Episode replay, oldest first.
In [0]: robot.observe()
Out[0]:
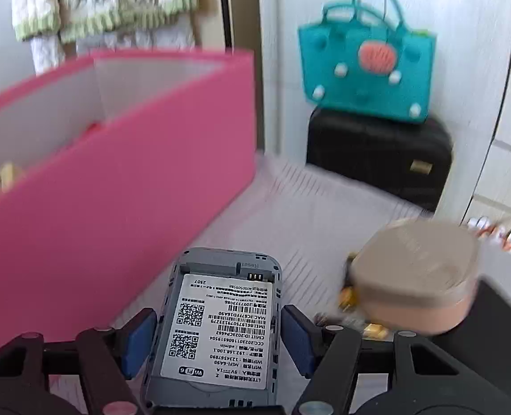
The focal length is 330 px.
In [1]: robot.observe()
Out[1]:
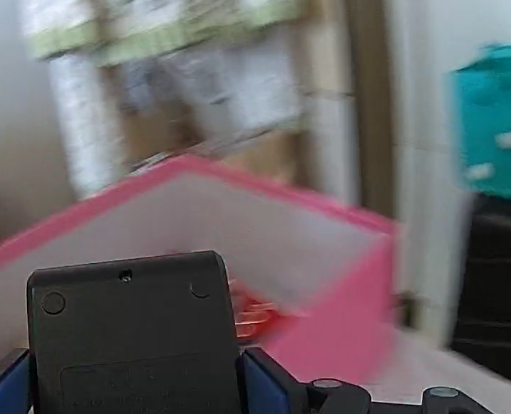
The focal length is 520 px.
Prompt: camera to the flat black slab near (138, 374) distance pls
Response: 114 mm

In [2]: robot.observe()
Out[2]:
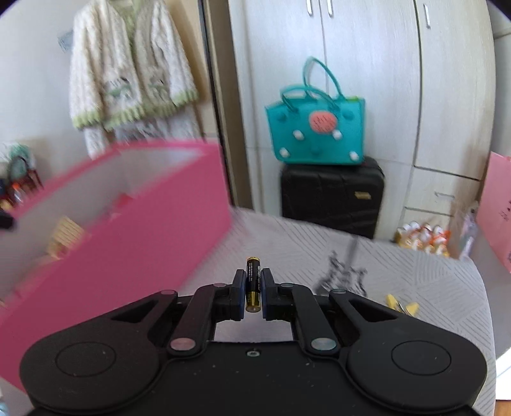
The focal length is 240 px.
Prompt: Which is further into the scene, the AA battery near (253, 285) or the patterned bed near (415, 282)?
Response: The patterned bed

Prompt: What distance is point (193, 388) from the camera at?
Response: 42 mm

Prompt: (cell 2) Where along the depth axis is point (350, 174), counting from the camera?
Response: 687 mm

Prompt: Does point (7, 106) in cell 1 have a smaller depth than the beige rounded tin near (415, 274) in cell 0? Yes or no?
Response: No

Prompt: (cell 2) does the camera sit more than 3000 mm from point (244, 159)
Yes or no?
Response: No

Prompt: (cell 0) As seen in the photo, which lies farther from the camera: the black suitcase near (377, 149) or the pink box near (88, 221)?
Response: The black suitcase

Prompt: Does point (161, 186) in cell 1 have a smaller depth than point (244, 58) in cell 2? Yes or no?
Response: Yes

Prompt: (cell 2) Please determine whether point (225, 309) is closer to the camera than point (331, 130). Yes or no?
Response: Yes

